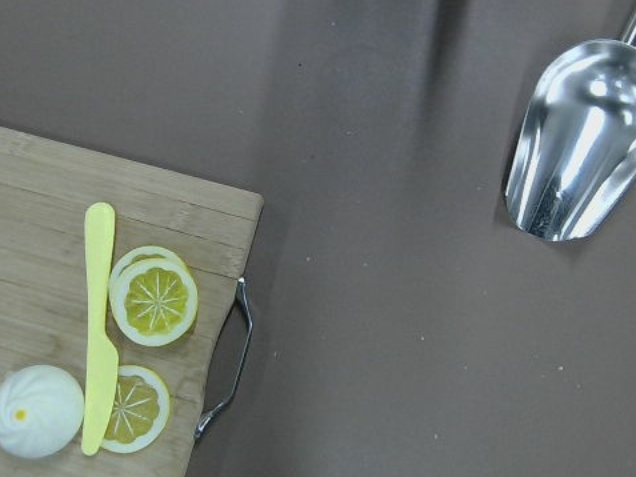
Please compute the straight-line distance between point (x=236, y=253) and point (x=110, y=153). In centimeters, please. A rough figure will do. 13
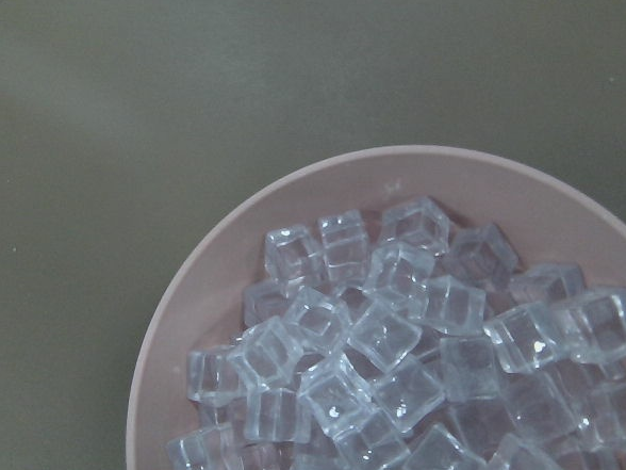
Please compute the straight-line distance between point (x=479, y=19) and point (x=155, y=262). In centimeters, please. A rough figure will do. 26
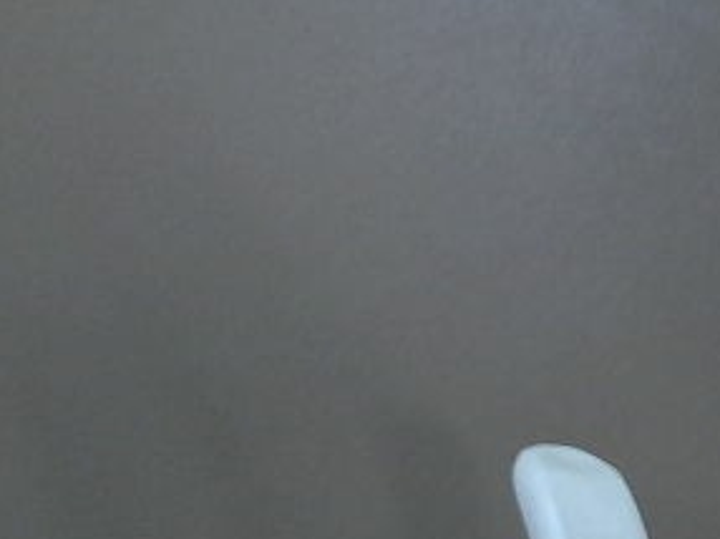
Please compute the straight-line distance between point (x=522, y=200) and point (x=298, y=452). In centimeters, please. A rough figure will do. 7
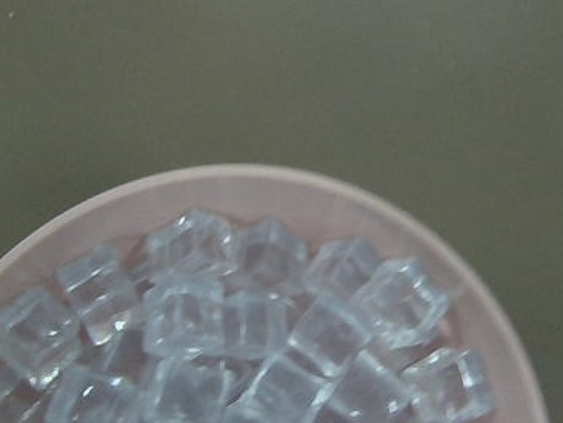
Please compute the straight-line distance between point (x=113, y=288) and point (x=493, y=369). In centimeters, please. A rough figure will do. 13
